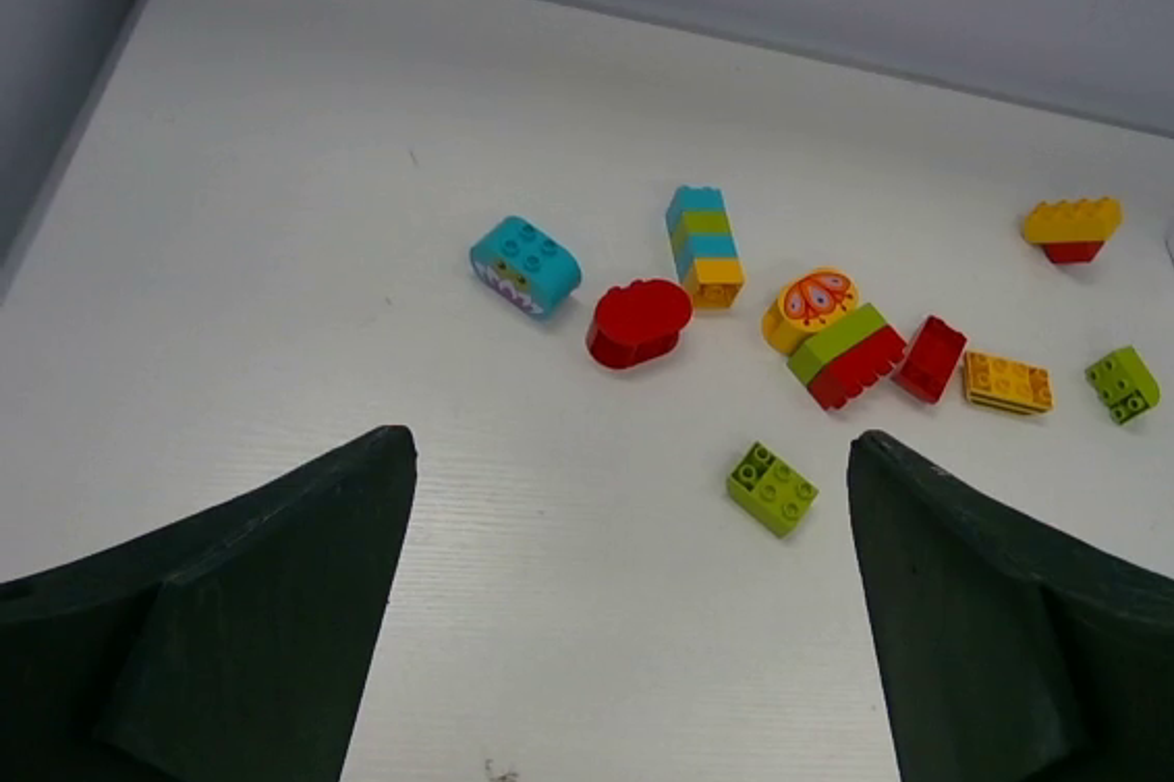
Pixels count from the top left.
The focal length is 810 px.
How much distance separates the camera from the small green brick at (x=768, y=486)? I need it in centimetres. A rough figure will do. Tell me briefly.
The z-distance from the camera to the small green brick at (x=768, y=486) is 46 centimetres.
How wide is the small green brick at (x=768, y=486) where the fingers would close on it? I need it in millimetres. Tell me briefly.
The true width of the small green brick at (x=768, y=486) is 45 millimetres.
